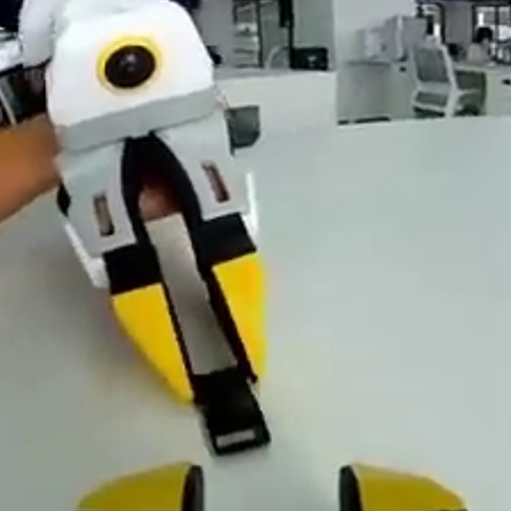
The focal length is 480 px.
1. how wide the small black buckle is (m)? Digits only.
0.021
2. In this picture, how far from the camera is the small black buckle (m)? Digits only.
0.161
